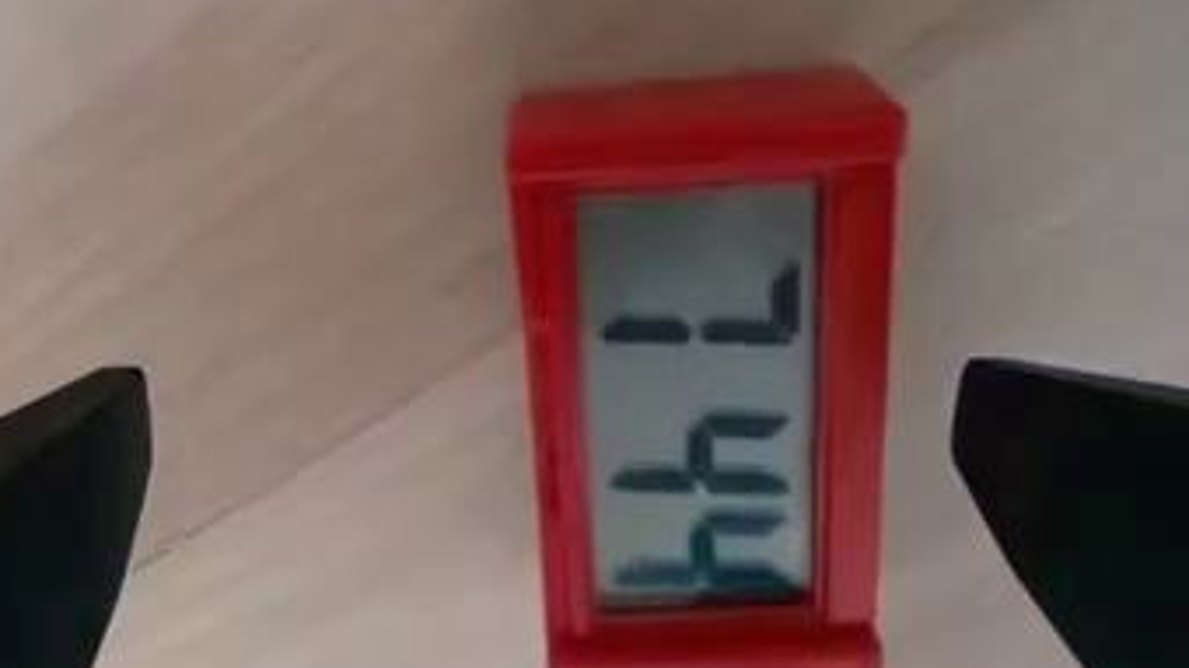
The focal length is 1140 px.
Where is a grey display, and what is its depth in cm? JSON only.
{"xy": [701, 386], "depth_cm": 11.1}
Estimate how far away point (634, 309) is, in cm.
10.8
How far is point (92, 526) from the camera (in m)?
0.09
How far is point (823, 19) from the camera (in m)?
0.11
